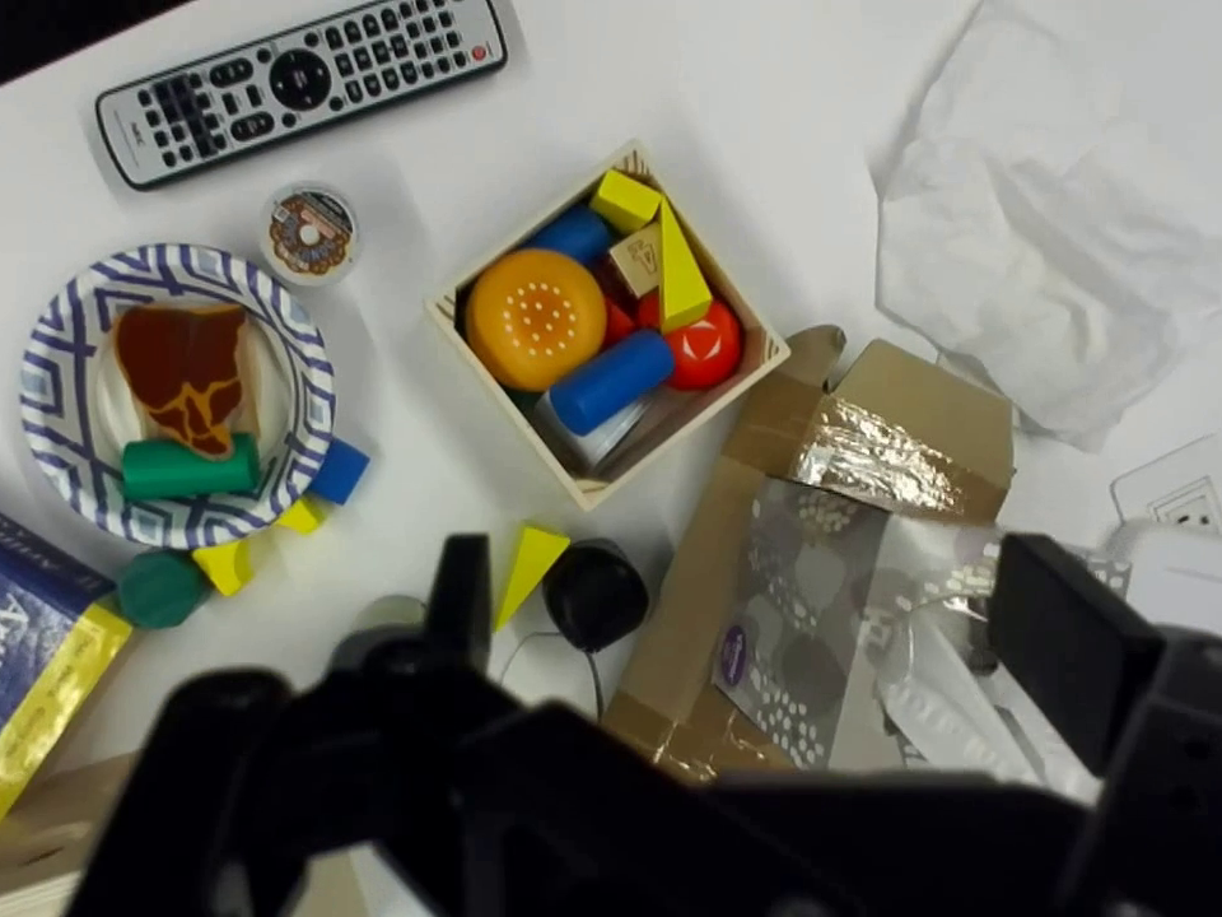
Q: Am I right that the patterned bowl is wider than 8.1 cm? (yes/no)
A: yes
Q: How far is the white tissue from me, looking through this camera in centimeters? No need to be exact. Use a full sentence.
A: In this image, the depth of the white tissue is roughly 55 cm.
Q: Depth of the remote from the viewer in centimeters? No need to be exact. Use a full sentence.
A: The camera is separated from the remote by 48 cm.
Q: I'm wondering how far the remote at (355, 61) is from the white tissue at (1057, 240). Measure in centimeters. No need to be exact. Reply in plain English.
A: Straight-line distance, the white tissue at (1057, 240) to the remote at (355, 61): 41 cm.
